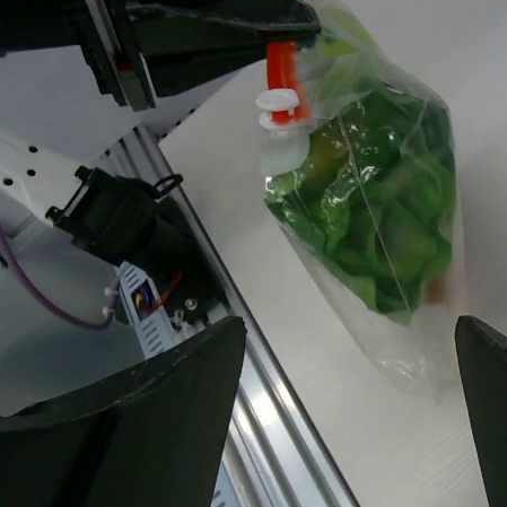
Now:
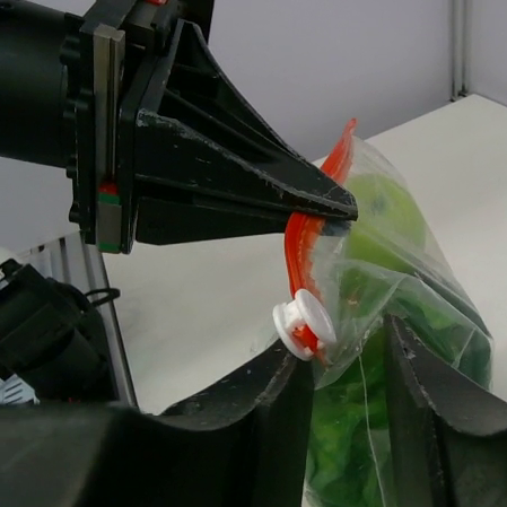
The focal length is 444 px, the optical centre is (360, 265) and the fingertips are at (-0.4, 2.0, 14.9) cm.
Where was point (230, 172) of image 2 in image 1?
[212, 30]
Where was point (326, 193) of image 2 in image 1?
[290, 15]
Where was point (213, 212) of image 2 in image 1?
[209, 62]
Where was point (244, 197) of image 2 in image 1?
[228, 44]
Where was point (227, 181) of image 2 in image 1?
[212, 37]
